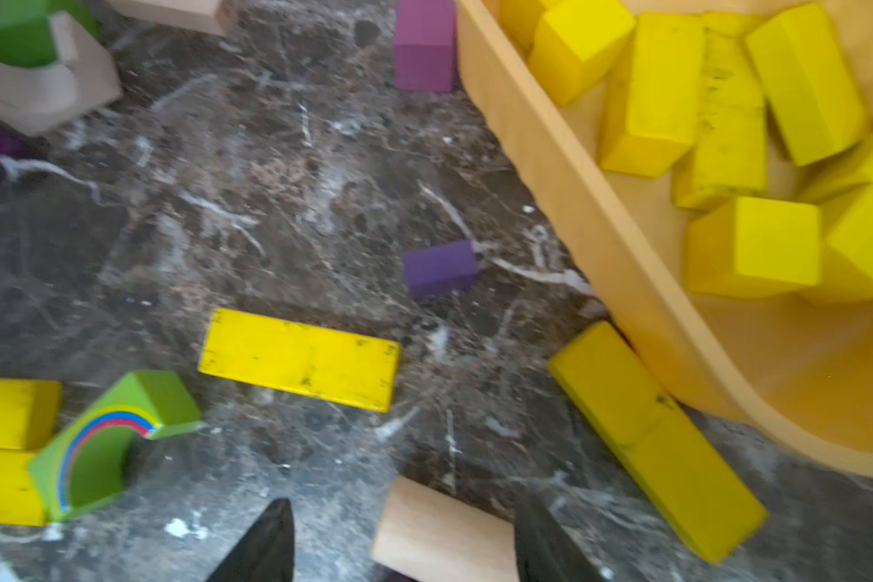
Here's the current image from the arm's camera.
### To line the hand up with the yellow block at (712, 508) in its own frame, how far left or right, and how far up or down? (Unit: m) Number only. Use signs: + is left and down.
[-0.122, 0.047]

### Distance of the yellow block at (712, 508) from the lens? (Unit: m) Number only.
0.148

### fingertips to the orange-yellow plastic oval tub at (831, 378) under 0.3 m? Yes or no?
yes

